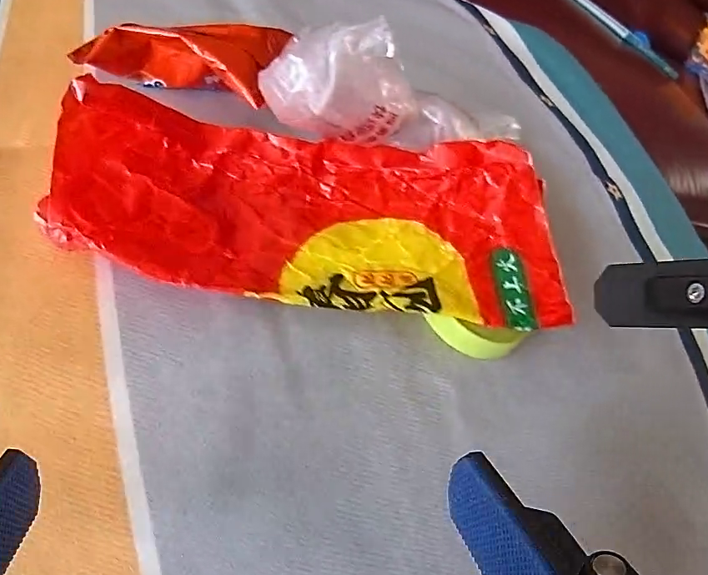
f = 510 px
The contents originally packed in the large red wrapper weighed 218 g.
(1) Nearer to camera: point (x=274, y=416), or the striped cloth at (x=257, y=525)? Reply in plain English.
Solution: The striped cloth at (x=257, y=525) sits closer.
(2) is point (x=509, y=144) nearer to camera compared to point (x=193, y=426)
Solution: No.
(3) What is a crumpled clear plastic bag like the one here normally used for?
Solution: Holding or packaging items
(4) quick q: the smaller red wrapper at (x=182, y=55) under 0.1 m from the cam?
Solution: No.
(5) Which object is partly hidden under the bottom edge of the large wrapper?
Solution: A round yellow-green object
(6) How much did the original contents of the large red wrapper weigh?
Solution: 218 g
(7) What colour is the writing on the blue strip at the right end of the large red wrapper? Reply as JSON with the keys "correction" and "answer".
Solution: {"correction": "The strip is green, not blue.", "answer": "white"}
(8) I want to know how far point (x=415, y=183) is from the camera. Reply in plain English.
Solution: Approximately 0.204 m.
